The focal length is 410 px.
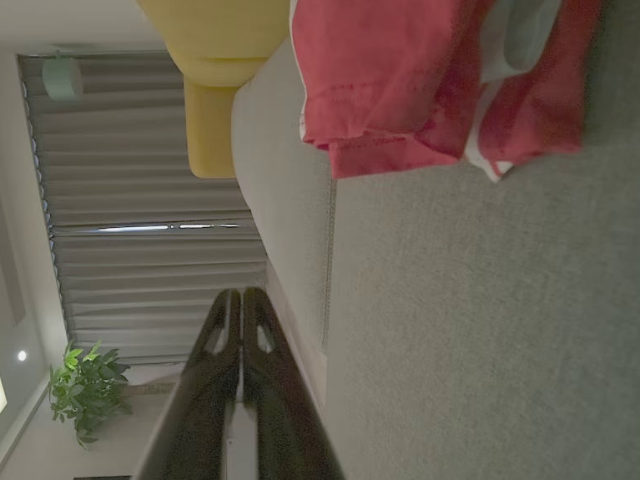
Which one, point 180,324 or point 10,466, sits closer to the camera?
point 10,466

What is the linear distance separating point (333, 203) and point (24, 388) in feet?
12.857

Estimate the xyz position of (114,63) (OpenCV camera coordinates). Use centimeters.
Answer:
(-162.8, -142.9, 313.4)

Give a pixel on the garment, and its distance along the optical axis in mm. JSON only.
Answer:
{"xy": [412, 52], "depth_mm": 132}

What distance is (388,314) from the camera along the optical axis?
271mm

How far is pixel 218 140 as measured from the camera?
8.806 ft

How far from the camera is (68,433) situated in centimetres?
286.6

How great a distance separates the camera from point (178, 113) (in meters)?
3.353

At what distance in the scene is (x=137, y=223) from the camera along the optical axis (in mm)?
3513

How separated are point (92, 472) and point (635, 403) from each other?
11.045 feet

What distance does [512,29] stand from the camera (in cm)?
14.3

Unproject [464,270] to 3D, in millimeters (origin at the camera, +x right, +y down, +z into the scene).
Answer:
(63, 14, 199)

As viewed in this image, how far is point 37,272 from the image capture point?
3.332 meters

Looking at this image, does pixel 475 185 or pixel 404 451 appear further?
pixel 404 451

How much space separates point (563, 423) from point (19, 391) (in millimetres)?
4153

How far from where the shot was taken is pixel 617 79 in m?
0.135

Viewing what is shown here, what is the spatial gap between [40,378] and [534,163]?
4500mm

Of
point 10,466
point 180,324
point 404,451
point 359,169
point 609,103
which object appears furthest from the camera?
point 180,324
